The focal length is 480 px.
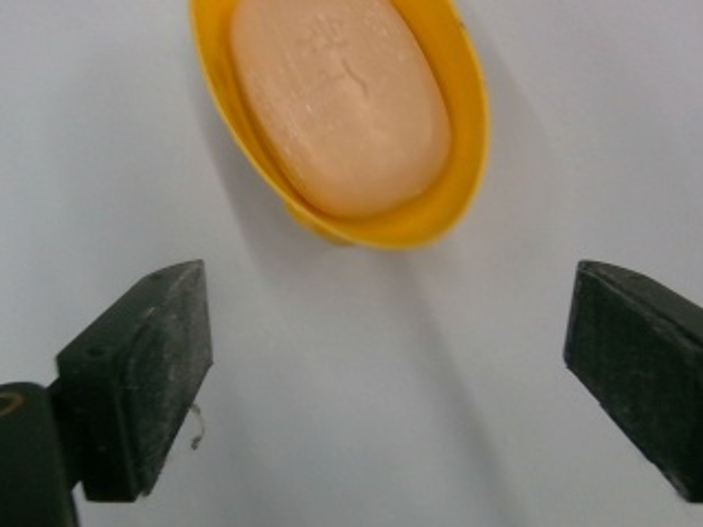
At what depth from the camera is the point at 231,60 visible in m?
0.151

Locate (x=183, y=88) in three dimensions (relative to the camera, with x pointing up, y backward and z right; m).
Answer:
(0.073, -0.198, -0.070)

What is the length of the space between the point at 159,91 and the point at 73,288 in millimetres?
87

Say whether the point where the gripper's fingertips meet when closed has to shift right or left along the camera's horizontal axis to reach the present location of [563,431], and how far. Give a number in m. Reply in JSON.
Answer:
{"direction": "right", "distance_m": 0.065}

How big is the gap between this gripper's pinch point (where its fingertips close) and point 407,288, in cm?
6.6

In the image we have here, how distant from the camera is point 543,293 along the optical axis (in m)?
0.174

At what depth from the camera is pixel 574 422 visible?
0.165m

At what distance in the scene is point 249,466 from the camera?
0.550 feet

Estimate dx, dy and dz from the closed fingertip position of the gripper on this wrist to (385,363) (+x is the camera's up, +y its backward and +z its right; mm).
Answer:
(-29, -60, 4)

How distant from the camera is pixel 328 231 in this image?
5.76 inches

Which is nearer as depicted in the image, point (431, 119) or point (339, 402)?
point (431, 119)

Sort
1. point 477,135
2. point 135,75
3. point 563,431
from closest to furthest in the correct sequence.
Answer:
point 477,135 → point 563,431 → point 135,75

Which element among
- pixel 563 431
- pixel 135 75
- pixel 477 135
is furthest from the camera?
pixel 135 75

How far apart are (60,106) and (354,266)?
0.142 meters

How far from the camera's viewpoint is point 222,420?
17.1 cm

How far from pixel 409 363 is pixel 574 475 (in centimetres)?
6.7

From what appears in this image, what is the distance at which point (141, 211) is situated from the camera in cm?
18.8

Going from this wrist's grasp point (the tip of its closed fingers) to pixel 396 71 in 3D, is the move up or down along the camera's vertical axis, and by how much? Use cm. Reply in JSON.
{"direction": "up", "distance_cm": 6.4}

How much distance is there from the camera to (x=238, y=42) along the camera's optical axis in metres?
0.149

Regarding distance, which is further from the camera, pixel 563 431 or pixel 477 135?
pixel 563 431

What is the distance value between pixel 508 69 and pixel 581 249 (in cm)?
7.8

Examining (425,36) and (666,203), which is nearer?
(425,36)

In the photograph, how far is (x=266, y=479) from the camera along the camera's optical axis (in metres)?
0.167

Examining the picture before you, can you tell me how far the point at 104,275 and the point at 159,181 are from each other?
0.139 feet

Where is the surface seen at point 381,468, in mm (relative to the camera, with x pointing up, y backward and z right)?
(-71, -165, 10)

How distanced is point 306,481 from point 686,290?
0.500 feet

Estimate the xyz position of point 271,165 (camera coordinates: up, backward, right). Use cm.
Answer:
(3.0, -14.4, -2.4)
